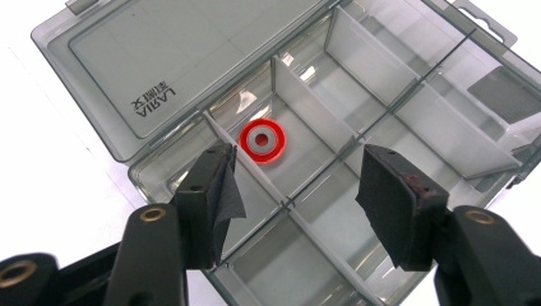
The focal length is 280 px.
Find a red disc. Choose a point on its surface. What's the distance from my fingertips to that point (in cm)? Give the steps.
Where the fingertips would meet: at (294, 171), depth ≈ 11.4 cm
Red disc: at (262, 139), depth ≈ 17.4 cm
Ahead = object depth - fingertip depth = 17.4 - 11.4 = 6.0 cm
Right of the fingertips ≈ -1.5 cm
Down from the fingertips ≈ -1.6 cm
Total distance = sqrt(ahead^2 + right^2 + down^2) = sqrt(6.0^2 + (-1.5)^2 + (-1.6)^2) = 6.4 cm
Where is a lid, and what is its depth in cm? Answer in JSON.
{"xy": [142, 54], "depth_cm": 19.7}
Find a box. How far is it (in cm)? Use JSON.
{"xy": [382, 73], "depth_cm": 16.6}
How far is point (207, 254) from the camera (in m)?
0.076
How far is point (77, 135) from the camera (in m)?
0.183
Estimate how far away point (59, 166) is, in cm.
17.7
